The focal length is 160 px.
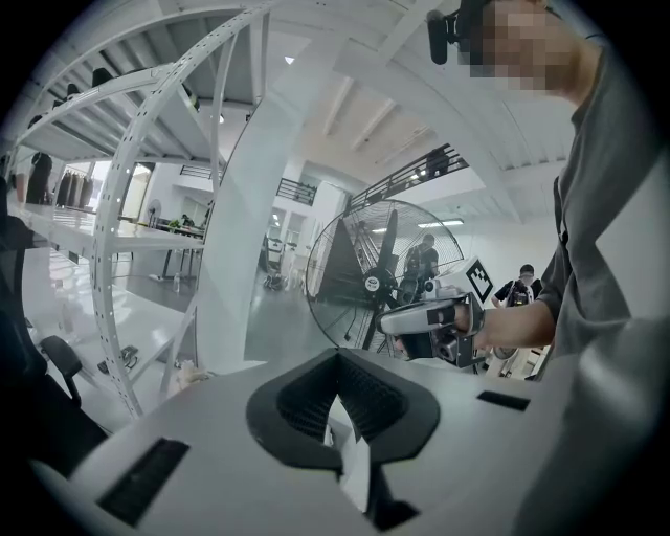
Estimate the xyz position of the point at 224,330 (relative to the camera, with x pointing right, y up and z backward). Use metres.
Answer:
(-0.515, -0.290, -0.626)

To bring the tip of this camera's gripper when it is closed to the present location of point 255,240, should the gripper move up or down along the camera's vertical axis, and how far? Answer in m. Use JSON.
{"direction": "up", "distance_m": 0.175}

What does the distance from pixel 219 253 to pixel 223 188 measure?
0.919 feet

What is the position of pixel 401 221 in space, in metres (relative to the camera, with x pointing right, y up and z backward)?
(0.302, 0.213, -0.668)

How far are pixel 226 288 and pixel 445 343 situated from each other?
762mm

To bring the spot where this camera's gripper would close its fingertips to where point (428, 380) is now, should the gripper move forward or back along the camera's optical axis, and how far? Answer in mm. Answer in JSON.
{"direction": "back", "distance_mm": 53}

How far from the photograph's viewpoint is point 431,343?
8.20 inches

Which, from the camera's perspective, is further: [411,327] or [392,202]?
[392,202]

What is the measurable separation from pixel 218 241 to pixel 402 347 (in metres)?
0.73

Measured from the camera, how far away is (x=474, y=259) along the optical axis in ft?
0.62

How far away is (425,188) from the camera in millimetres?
2684

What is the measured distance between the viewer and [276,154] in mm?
605

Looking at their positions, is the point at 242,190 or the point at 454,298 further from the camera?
the point at 242,190

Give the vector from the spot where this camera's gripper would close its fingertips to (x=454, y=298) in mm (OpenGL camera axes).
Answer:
(156, 12, -73)

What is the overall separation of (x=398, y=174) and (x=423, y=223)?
4205 mm

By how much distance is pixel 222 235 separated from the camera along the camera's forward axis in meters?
0.58

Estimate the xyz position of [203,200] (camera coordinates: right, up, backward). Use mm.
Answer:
(-4154, 2162, -3946)

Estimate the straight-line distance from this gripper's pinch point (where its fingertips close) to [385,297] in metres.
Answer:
0.65

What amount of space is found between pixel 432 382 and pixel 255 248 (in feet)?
2.34

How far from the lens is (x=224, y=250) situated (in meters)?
0.59

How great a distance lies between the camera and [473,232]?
2632 millimetres

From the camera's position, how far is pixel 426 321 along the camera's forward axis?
174mm

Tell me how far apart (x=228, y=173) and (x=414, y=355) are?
86.5cm

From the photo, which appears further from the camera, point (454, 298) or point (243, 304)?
point (243, 304)

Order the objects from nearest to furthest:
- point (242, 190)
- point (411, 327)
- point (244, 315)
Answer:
point (411, 327)
point (242, 190)
point (244, 315)

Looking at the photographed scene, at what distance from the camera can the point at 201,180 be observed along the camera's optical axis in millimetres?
3834

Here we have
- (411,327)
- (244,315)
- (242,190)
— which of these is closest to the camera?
(411,327)
